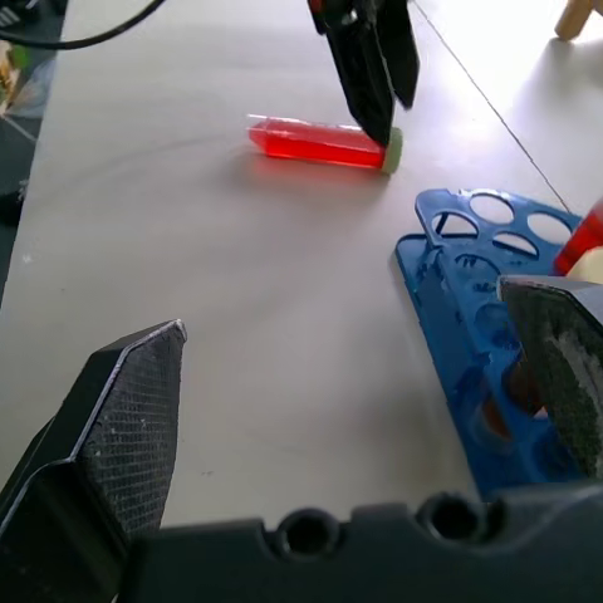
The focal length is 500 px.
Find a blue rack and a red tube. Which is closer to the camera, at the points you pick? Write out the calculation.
Blue rack: at (452, 266), depth ≈ 27.0 cm
Red tube: at (288, 138), depth ≈ 35.4 cm
Depths: 27.0 < 35.4
Closer to the camera: blue rack
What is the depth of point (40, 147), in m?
0.34
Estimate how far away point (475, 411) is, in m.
0.24
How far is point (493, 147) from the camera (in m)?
0.43
